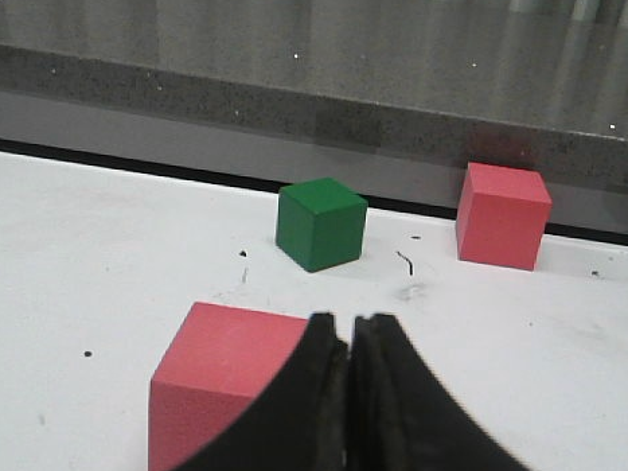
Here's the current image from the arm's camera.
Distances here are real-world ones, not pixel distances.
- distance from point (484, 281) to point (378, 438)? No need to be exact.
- 42 cm
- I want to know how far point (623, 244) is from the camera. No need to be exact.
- 57 cm
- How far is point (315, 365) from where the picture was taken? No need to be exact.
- 10 cm
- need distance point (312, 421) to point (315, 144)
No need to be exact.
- 50 cm
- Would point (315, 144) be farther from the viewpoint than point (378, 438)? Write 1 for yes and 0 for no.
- 1
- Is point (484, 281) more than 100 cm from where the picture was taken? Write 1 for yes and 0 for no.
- 0
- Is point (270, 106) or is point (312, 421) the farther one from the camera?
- point (270, 106)
